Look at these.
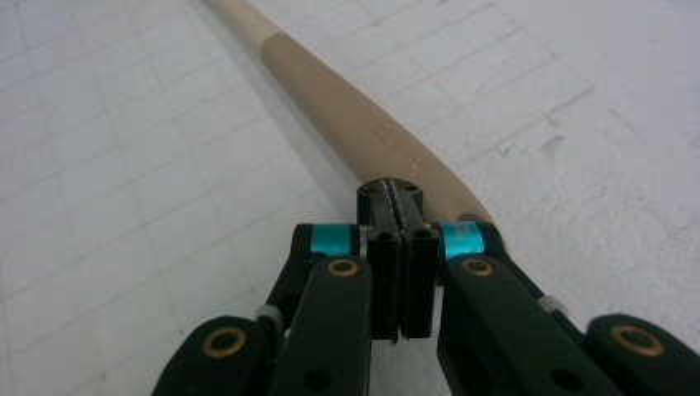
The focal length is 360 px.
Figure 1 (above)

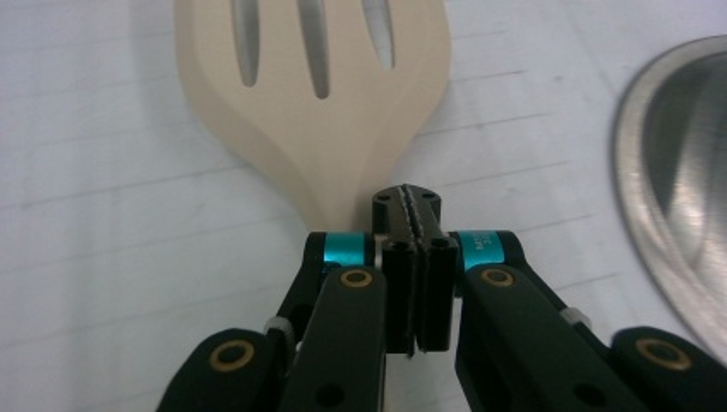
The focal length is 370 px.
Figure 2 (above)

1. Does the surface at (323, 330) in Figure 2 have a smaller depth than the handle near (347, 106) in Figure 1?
yes
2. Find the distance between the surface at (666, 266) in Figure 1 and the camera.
approx. 4.0 in
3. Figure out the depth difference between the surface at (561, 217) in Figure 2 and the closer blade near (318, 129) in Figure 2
approx. 1.0 in
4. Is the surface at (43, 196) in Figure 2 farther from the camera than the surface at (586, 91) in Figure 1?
no
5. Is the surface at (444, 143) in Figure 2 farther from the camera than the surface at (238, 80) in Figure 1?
no
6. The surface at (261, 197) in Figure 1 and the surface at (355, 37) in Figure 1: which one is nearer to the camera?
the surface at (261, 197) in Figure 1
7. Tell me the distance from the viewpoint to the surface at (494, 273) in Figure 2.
approx. 2.6 in
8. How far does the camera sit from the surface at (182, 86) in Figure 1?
approx. 5.8 in
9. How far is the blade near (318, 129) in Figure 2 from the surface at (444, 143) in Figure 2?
approx. 2.0 in
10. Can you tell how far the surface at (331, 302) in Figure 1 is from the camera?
approx. 2.3 in
